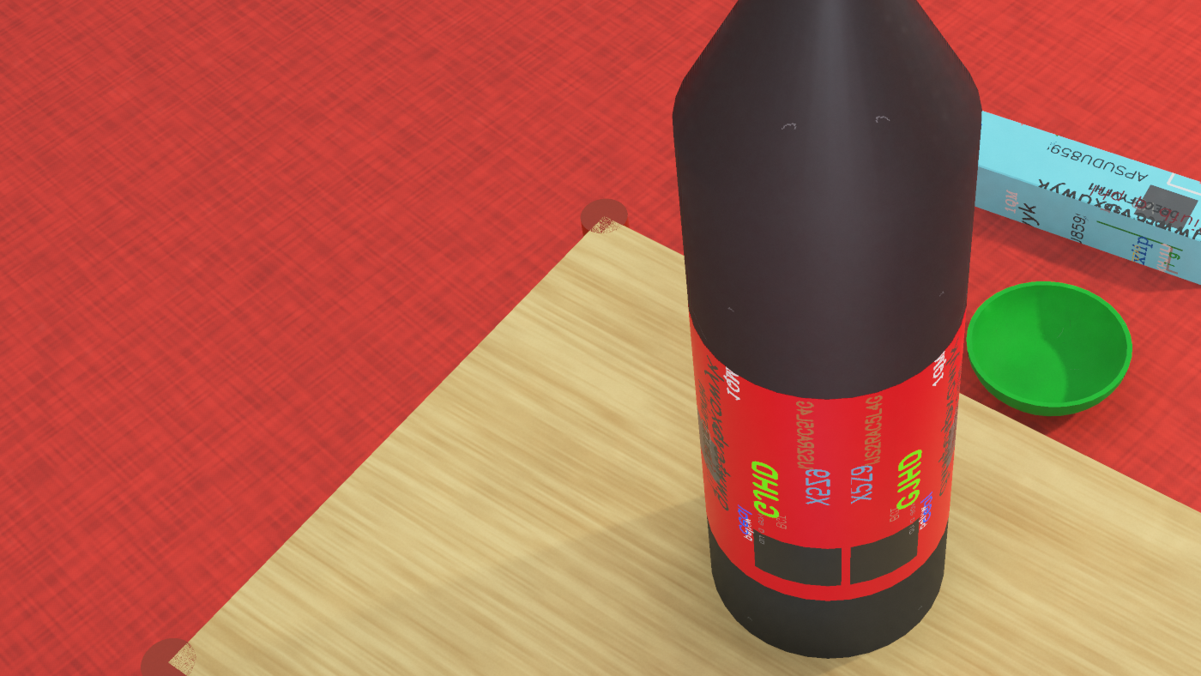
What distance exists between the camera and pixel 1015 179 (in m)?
1.205

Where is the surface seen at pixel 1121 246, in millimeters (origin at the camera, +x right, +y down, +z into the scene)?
(324, -57, 1197)

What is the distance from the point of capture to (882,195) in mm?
520

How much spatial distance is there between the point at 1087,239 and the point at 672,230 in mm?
263

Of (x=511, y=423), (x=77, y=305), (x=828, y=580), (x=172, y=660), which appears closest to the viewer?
(x=828, y=580)

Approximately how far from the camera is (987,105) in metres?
1.300

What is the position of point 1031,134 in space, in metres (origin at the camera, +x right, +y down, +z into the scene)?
(0.275, -0.130, 1.227)

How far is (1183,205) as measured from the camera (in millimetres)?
1176

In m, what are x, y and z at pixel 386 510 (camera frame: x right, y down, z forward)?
(-0.085, 0.068, 0.761)

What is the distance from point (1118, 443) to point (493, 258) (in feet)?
1.347

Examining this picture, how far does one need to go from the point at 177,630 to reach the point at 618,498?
1.420ft

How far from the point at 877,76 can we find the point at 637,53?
2.851 feet

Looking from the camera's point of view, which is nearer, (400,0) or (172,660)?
(172,660)

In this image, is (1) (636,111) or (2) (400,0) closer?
(1) (636,111)

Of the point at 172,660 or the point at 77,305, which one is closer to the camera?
the point at 172,660

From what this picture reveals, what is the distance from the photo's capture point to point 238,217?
1.299 meters

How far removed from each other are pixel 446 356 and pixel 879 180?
709 mm

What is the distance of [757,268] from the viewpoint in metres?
0.544

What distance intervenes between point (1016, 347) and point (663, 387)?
17.25 inches

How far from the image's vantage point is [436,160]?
1.316 m

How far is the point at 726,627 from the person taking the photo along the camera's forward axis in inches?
28.07

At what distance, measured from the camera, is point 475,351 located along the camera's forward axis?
80.9 centimetres

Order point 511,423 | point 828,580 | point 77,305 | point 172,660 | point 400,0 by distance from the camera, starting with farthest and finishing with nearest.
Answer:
point 400,0 > point 77,305 > point 511,423 > point 172,660 > point 828,580
